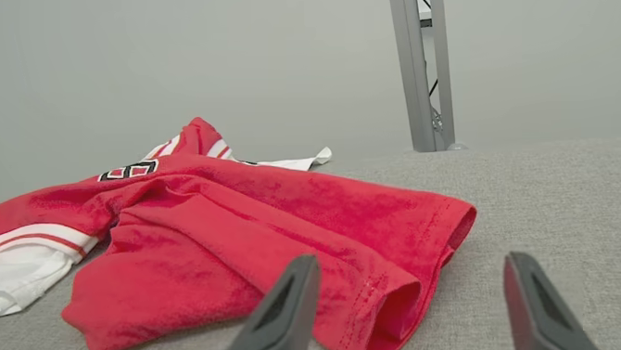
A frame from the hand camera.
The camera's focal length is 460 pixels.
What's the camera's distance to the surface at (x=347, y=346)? Roughly 183 millimeters from the viewpoint.
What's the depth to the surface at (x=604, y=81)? I'd estimate 579 millimeters.
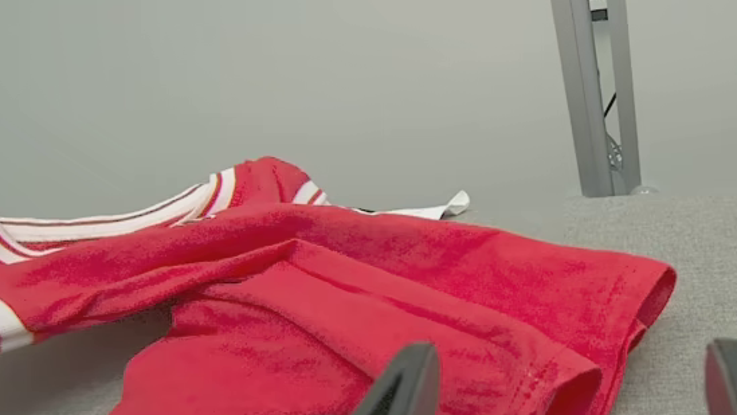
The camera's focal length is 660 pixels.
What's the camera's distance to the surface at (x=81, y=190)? Roughly 920 millimeters from the viewpoint.
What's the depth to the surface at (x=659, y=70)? I'd estimate 626 millimeters.
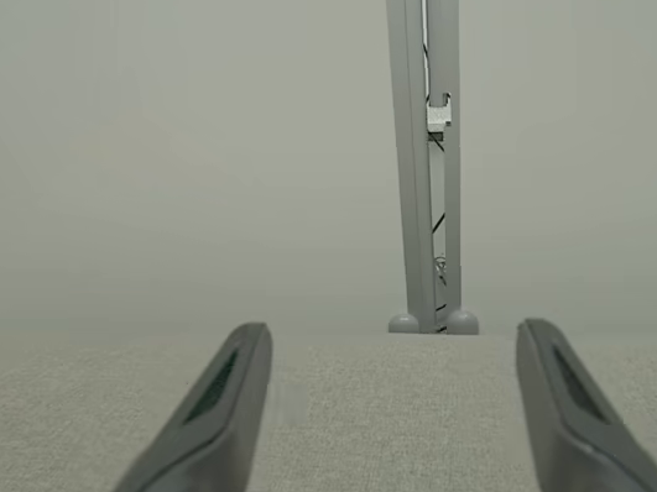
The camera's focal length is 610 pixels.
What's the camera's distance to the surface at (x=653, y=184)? Roughly 631 millimeters from the viewpoint.
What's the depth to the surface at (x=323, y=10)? I'd estimate 645 millimeters.
